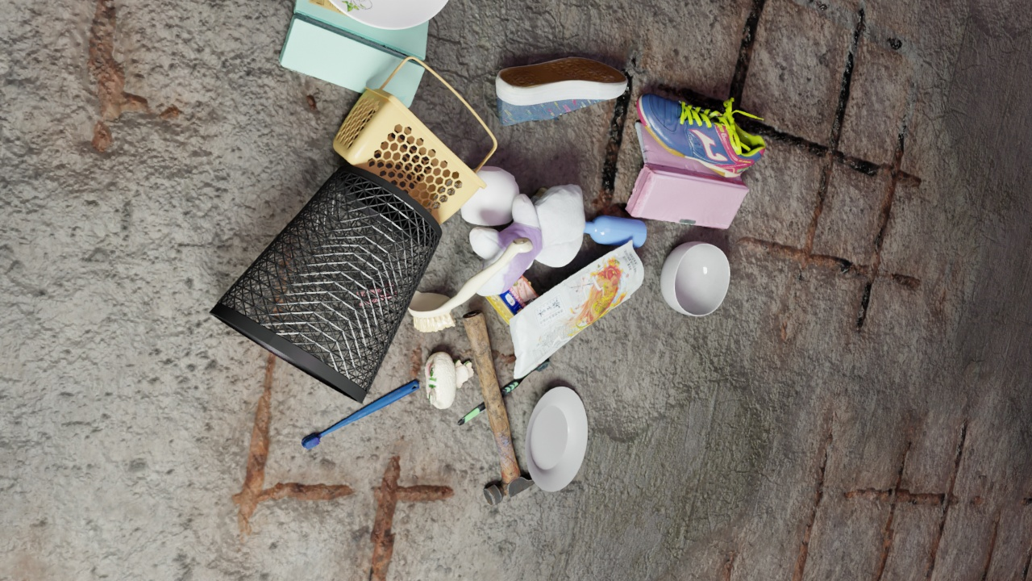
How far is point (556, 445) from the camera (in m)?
1.230
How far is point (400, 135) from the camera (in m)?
0.942
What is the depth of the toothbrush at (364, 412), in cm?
109.2
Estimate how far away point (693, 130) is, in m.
1.204
